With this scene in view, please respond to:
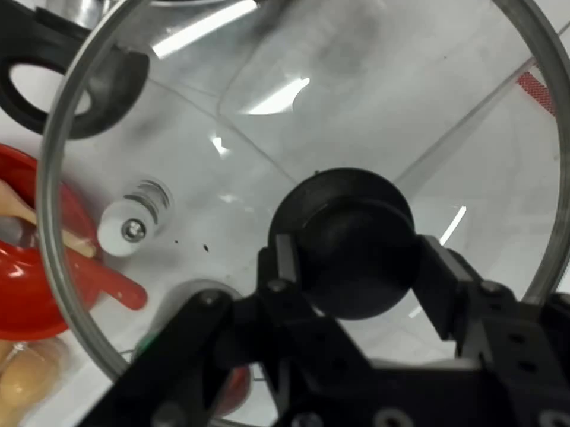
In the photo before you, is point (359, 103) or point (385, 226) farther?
point (359, 103)

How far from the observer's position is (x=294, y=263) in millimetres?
144

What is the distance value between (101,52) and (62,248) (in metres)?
0.089

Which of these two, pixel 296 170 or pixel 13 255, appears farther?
pixel 13 255

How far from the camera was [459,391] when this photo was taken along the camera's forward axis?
9.1cm

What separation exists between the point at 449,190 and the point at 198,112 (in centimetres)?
20.0

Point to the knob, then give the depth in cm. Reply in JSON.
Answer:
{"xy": [354, 267], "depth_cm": 15.5}

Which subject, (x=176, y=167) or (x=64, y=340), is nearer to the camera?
(x=176, y=167)

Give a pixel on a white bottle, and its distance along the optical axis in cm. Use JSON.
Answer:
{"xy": [122, 230], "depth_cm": 30.3}

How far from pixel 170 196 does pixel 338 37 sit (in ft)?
0.578

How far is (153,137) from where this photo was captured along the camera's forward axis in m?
0.335

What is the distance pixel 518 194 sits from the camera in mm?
336

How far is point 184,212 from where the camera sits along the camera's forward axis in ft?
1.177

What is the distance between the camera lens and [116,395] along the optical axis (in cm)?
8.4

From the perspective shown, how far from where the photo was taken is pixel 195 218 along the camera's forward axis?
0.360 m

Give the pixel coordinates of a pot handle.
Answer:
(20, 44)

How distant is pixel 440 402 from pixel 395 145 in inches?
10.25

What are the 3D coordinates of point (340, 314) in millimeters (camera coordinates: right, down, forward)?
(20, 37, 158)

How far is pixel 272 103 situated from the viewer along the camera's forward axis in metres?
0.319

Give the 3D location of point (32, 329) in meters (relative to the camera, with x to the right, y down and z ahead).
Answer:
(-0.213, 0.098, 0.362)
